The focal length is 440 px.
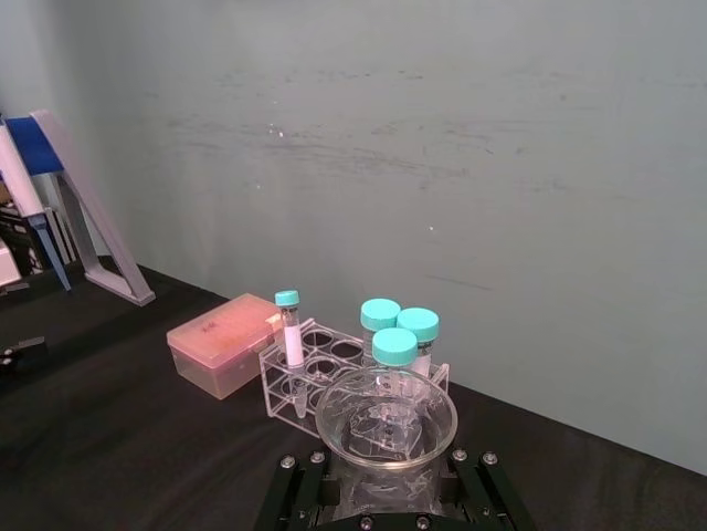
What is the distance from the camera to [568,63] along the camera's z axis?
53.1 centimetres

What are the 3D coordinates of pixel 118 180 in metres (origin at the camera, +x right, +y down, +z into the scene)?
(-0.683, -0.250, 1.261)

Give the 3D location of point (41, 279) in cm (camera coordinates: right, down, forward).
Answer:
(-52.4, 2.2, 72.5)

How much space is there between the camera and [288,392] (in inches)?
16.45

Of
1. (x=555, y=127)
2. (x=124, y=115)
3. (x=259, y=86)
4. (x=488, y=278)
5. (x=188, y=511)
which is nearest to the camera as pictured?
(x=188, y=511)

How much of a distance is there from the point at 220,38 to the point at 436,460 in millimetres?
910

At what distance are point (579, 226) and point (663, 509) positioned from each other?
368 millimetres

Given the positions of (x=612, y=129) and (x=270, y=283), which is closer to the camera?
(x=612, y=129)

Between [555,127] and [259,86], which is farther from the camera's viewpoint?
[259,86]

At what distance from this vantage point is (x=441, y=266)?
29.26 inches

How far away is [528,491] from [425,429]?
262 millimetres

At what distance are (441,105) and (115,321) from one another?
1.828 ft

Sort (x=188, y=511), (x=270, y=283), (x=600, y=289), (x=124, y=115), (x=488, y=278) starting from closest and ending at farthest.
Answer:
(x=188, y=511) → (x=600, y=289) → (x=488, y=278) → (x=270, y=283) → (x=124, y=115)

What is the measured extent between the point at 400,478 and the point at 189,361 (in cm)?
38.0

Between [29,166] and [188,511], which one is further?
[29,166]

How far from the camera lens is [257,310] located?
0.51 m

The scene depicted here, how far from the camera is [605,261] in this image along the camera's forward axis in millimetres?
592

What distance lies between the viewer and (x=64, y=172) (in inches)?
22.43

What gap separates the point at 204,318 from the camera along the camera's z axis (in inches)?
19.57

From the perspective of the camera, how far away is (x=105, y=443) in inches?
15.90

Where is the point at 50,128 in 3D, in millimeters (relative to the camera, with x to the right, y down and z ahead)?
(-385, -175, 548)

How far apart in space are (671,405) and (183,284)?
29.39 inches

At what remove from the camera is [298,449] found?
15.35 inches
